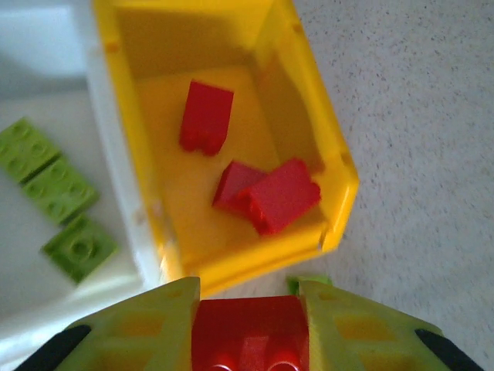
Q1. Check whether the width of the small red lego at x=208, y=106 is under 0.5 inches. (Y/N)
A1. N.

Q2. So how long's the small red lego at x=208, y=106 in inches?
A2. Roughly 1.8 inches.

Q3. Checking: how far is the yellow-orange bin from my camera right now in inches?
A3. Roughly 9.2 inches.

